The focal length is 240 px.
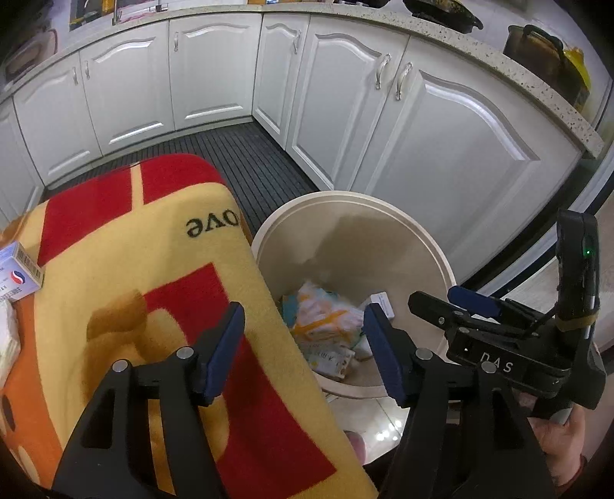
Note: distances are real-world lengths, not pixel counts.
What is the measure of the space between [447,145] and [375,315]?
19.30 inches

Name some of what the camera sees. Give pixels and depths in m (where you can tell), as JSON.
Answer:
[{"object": "red-and-yellow blanket", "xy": [153, 249], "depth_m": 0.152}, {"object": "small box", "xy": [21, 269]}]

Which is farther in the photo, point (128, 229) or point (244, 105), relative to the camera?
point (244, 105)

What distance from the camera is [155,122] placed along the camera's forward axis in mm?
949

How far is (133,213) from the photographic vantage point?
0.17 meters

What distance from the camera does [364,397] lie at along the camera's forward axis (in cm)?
17.5

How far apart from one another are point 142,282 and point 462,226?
1.899 ft

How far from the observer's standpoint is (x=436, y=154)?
0.45m

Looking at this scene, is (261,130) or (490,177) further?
(261,130)

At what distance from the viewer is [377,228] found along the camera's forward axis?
35.1 cm

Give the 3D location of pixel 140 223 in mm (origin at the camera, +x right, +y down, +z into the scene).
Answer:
(-134, -23, 161)

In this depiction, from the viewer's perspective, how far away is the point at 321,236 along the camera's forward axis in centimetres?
36.2

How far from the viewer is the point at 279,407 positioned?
11.2cm

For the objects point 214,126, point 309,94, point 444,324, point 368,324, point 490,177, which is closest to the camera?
point 368,324

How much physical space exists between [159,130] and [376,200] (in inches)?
49.69

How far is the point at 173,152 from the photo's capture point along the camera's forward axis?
1025 mm

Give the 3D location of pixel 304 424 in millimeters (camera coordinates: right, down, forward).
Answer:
(1, 98, 109)

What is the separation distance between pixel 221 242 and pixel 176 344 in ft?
0.27
